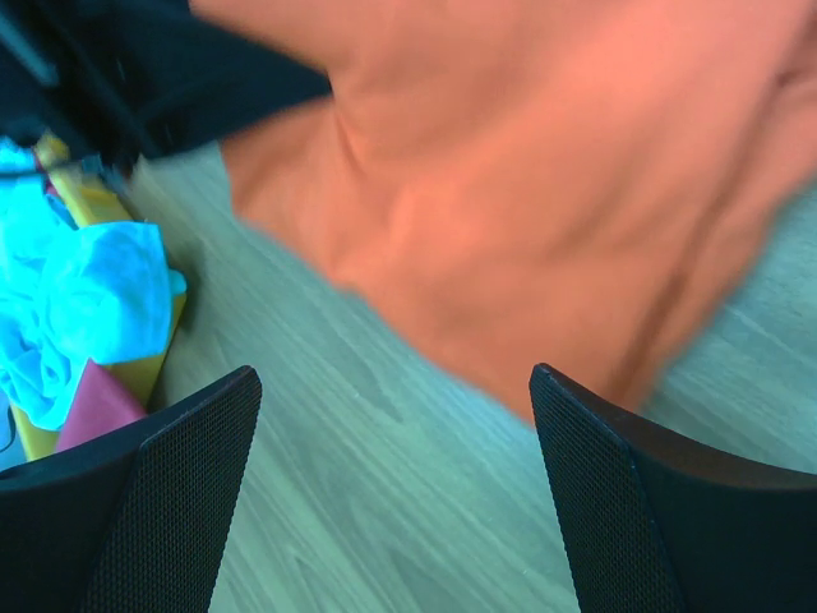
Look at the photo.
The straight-line distance between the gripper tips and the shallow yellow tray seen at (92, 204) is 44cm.
Seen from the wrist camera, the cloth seen at (543, 181) is offset from the fingertips by 6cm to the right.
The forward offset of the cloth seen at (543, 181) from the gripper's fingertips along the tool axis is 8cm.
